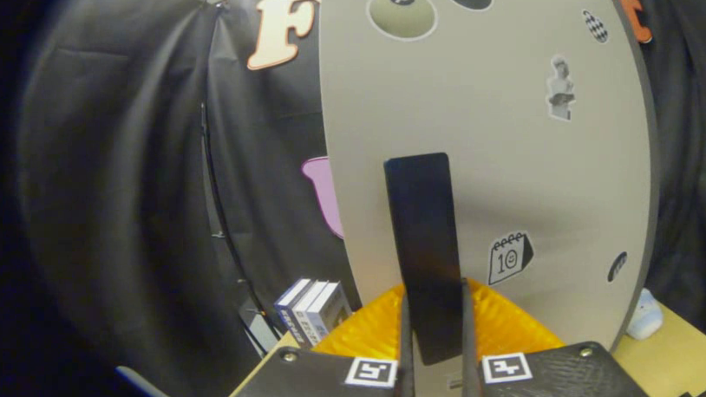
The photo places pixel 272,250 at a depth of 0.899 m.
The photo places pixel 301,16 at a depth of 0.724 m.
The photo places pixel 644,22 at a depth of 0.379 m.
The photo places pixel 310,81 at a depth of 0.763 m.
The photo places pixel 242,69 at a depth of 0.809 m.
